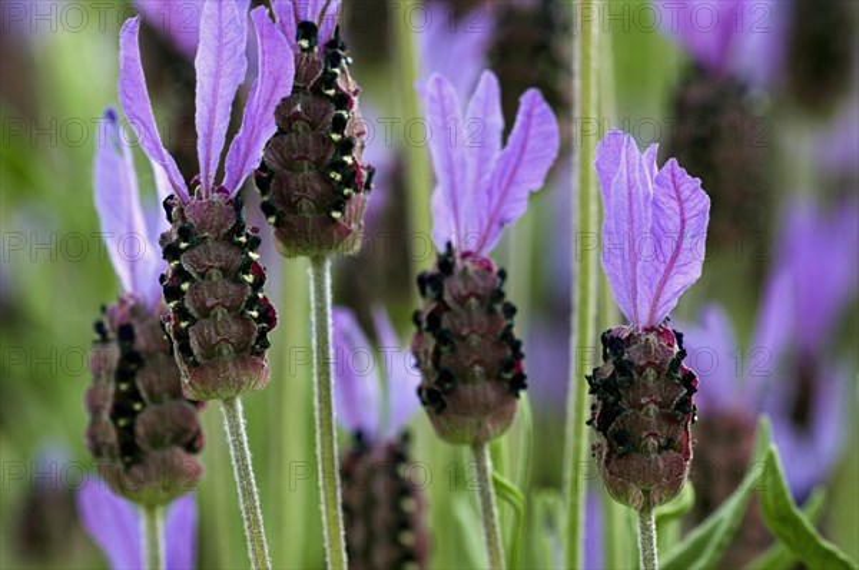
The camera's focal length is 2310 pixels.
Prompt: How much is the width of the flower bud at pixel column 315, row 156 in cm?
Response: 1.1

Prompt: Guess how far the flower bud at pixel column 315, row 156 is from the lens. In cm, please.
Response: 25.5

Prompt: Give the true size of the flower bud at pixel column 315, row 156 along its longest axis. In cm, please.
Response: 2.5

